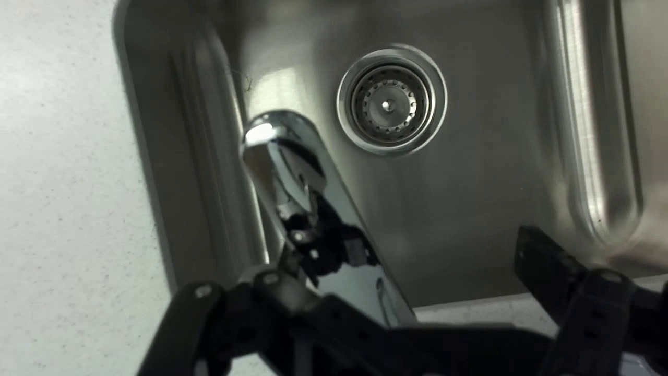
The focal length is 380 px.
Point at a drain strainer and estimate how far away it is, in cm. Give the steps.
Pixel: (393, 100)
Edges: (339, 113), (445, 89)
Size in the image = √((445 - 339)² + (113 - 89)²) = 109 px
Physical size ≈ 11.5 cm
Depth = focal length · physical size / size in the image = 380 · 11.5 / 109 = 40.1 cm
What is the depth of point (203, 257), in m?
0.359
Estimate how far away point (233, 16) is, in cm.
38.7
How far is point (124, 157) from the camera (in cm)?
27.6
